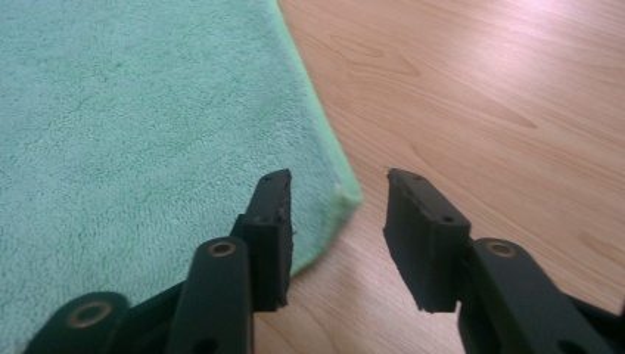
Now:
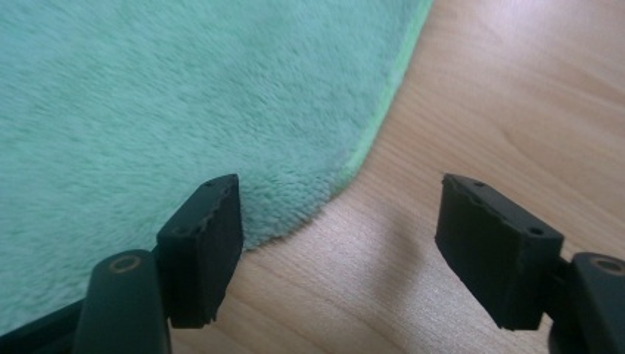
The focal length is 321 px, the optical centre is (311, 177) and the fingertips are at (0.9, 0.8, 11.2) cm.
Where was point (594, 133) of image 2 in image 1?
[489, 146]
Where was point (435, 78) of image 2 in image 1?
[360, 104]
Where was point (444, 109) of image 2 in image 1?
[363, 129]
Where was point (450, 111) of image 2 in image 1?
[368, 130]
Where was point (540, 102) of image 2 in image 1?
[442, 121]
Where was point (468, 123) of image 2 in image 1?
[382, 139]
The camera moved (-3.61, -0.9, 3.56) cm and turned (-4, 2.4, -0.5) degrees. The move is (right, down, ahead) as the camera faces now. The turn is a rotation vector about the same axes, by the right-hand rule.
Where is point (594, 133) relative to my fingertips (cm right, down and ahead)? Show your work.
Match in image 1: (489, 146)
Lens distortion: small
Without the rotation = (489, 146) rotated by (4, -2.4, 0.5) degrees = (474, 126)
Disparity in x = 474 - 594 = -120 px
Pixels from centre = 474 - 311 = 163 px
Depth = (focal length * move right - pixels from centre * move ahead) / disparity = (321 * (-3.61) - 163 * 3.56) / (-120) = (-1158.81 - 580.28) / (-120) = -1739.09 / (-120) = 14.5 cm
Right of the camera ≈ 13.0 cm
Down from the camera ≈ -2.0 cm
Offset = (right, down, depth) - fingertips = (13.0, -2.0, 14.5) - (0.9, 0.8, 11.2) = (12.1, -2.8, 3.3) cm
Between the fingers? no
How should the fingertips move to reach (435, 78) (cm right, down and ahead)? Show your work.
Match in image 1: (360, 104)
Lens distortion: small
Without the rotation = (360, 104) rotated by (4, -2.4, 0.5) degrees = (348, 81)
Disparity in x = 348 - 435 = -87 px
Pixels from centre = 348 - 311 = 37 px
Depth = (focal length * move right - pixels from centre * move ahead) / disparity = (321 * (-3.61) - 37 * 3.56) / (-87) = (-1158.81 - 131.72) / (-87) = -1290.53 / (-87) = 14.8 cm
Right of the camera = (x - centre x) * depth / focal length = (435 - 311) * 14.8 / 321 = 5.7 cm
Down from the camera = (y - centre y) * depth / focal length = (78 - 177) * 14.8 / 321 = -4.6 cm
Offset = (right, down, depth) - fingertips = (5.7, -4.6, 14.8) - (0.9, 0.8, 11.2) = (4.8, -5.4, 3.6) cm
Between the fingers? no
